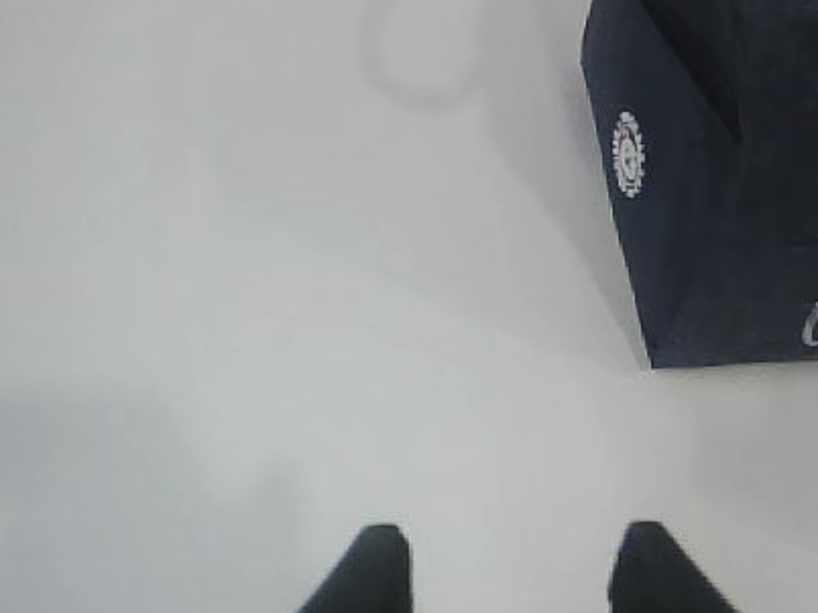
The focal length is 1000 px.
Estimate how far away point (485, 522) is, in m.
0.38
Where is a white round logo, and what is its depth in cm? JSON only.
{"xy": [625, 145], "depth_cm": 40.3}
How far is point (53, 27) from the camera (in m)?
0.58
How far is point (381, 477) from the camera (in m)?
0.40
